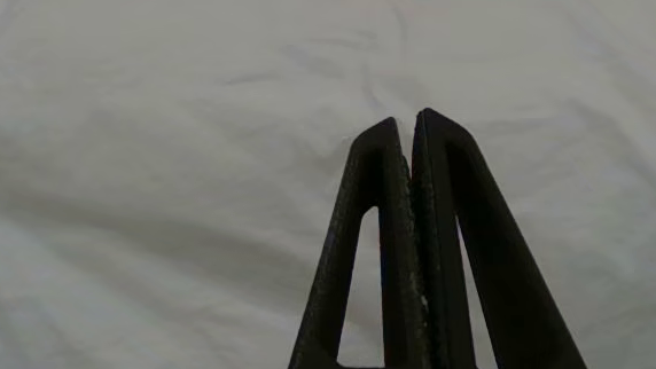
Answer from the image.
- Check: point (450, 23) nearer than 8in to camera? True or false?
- False
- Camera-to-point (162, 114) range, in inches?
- The image puts point (162, 114) at a depth of 18.8in.
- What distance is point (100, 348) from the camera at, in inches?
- The scene depth at point (100, 348) is 19.4in.
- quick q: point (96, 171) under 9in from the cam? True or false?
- False
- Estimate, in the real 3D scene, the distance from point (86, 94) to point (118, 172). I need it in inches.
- In the real scene, point (86, 94) and point (118, 172) are separated by 2.2in, point to point.
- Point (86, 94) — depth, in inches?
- As far as I can tell, point (86, 94) is 19.1in from the camera.
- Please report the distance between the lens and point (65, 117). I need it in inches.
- Measured from the camera, point (65, 117) is 19.1in away.
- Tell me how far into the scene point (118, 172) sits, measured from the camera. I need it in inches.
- Along the camera's viewing axis, point (118, 172) is 18.9in out.
